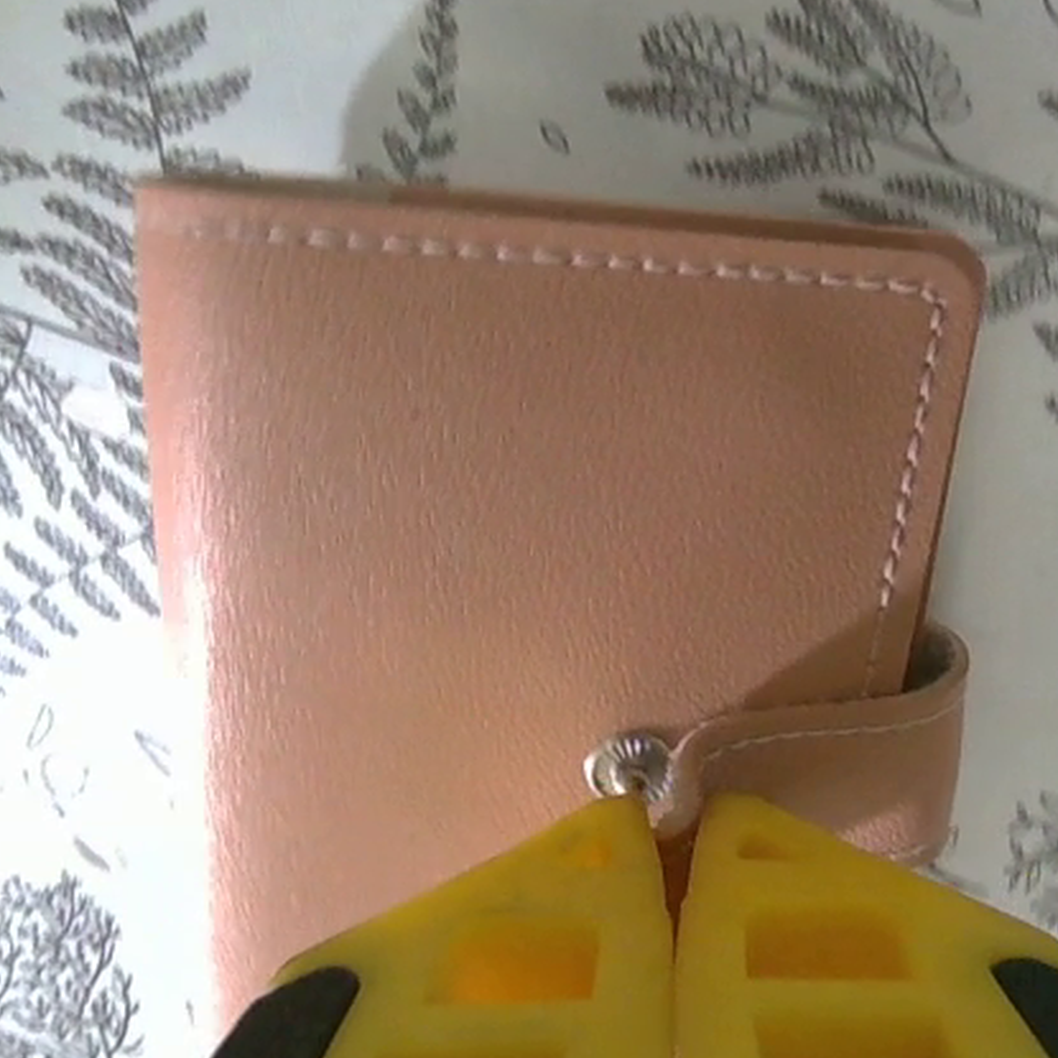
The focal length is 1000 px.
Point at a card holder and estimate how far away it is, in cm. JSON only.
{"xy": [546, 498], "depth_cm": 9.0}
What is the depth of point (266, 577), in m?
0.093
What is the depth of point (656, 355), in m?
0.086
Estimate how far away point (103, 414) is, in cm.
10.6
